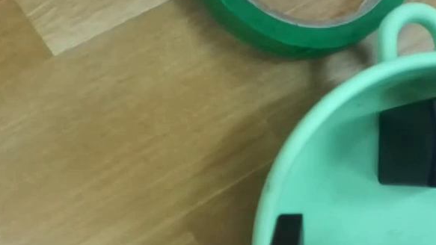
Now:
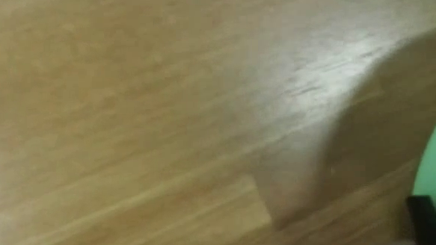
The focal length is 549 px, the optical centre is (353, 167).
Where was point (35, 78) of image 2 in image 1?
[28, 189]
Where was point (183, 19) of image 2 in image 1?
[123, 130]
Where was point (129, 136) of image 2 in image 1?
[96, 217]
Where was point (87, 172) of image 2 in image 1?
out of view
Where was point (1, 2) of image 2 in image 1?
out of view
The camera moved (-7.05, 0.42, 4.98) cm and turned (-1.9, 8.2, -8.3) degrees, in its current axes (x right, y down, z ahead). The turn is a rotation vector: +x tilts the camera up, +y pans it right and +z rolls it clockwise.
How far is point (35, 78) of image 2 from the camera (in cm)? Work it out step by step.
Match in image 1: (28, 189)
Lens distortion: small
Without the rotation = (28, 189) rotated by (1.9, -8.2, 8.3) degrees = (-87, 114)
Disparity in x = -87 − 35 = -122 px
Pixels from centre = -87 − 353 = -440 px
Depth = (focal length × move right − pixels from centre × move ahead) ÷ disparity = (549 × (-7.05) − (-440) × 4.98) ÷ (-122) = (-3870.45 − (-2191.2)) ÷ (-122) = -1679.25 ÷ (-122) = 13.8 cm
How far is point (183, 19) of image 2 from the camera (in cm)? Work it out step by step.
Match in image 1: (123, 130)
Lens distortion: small
Without the rotation = (123, 130) rotated by (1.9, -8.2, 8.3) degrees = (33, 67)
Disparity in x = 33 − 183 = -150 px
Pixels from centre = 33 − 353 = -320 px
Depth = (focal length × move right − pixels from centre × move ahead) ÷ disparity = (549 × (-7.05) − (-320) × 4.98) ÷ (-150) = (-3870.45 − (-1593.6)) ÷ (-150) = -2276.85 ÷ (-150) = 15.2 cm
